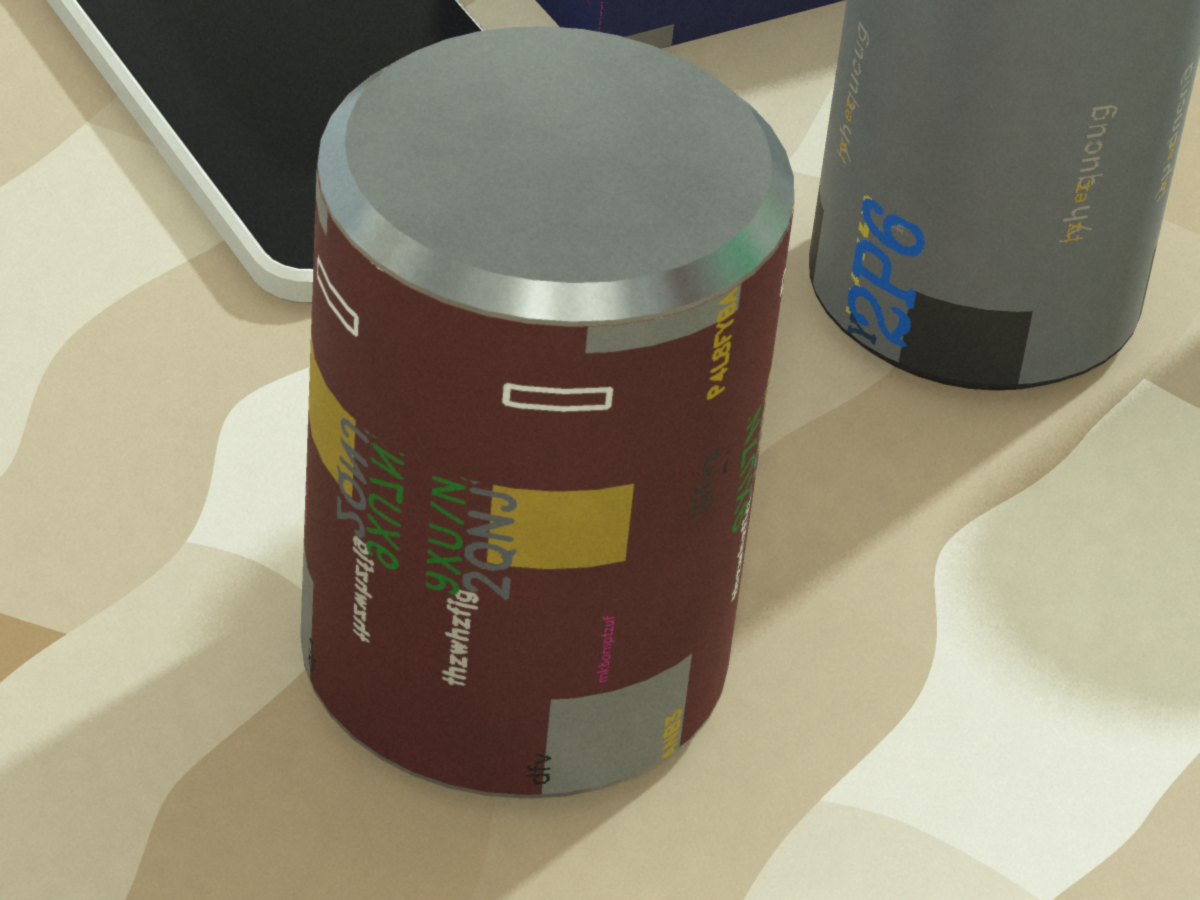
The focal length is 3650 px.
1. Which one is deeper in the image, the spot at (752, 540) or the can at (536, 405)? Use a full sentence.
Comparing the spot at (752, 540) and the can at (536, 405), the more distant object is the spot at (752, 540).
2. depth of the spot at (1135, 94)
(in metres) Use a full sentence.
The camera depth at the spot at (1135, 94) is 0.655 m.
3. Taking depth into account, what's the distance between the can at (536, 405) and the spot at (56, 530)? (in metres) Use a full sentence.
The vector from the can at (536, 405) to the spot at (56, 530) has a length of 0.136 m.
